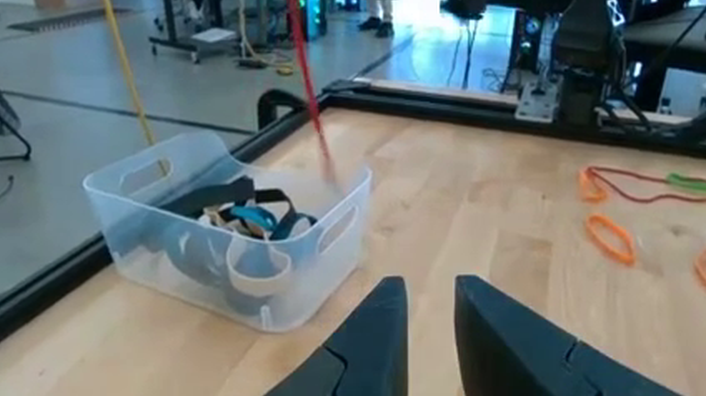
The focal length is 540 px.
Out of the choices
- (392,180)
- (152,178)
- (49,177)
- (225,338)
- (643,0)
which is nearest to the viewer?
(225,338)

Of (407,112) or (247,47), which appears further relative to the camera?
(247,47)

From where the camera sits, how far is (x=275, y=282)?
0.352 meters

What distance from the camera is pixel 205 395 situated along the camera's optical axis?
13.00 inches

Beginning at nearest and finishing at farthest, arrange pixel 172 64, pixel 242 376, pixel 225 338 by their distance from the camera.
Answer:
pixel 242 376 → pixel 225 338 → pixel 172 64

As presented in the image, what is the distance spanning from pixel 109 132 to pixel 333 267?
9.804ft

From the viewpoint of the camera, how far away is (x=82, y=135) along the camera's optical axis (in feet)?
9.795

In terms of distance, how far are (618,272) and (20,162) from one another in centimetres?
287.9

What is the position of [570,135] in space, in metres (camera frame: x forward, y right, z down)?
(0.716, 0.295, -0.085)

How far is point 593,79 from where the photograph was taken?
699 mm

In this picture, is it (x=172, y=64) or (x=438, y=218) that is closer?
(x=438, y=218)

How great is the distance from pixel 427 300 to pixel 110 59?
4.666 metres

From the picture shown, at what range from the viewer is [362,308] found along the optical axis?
0.089m

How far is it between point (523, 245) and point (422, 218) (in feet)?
0.329

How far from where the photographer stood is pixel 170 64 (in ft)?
14.301

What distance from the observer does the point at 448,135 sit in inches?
28.72

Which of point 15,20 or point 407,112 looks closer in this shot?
point 407,112

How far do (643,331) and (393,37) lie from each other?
463.0 cm

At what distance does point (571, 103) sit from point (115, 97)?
3451mm

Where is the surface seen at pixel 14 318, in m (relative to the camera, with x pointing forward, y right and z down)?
(0.383, -0.235, 0.084)

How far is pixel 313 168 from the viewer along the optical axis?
62.7 cm

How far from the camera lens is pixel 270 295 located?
36.1 cm

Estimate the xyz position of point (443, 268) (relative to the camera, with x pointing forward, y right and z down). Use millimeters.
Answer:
(450, 77, 59)
